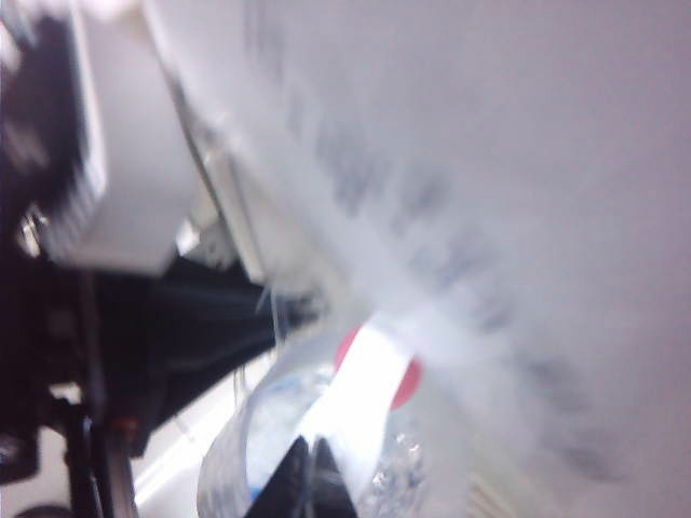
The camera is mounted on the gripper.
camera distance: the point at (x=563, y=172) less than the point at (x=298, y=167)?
yes
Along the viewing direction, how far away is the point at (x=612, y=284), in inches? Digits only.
1.9
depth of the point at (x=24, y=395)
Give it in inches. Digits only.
5.3
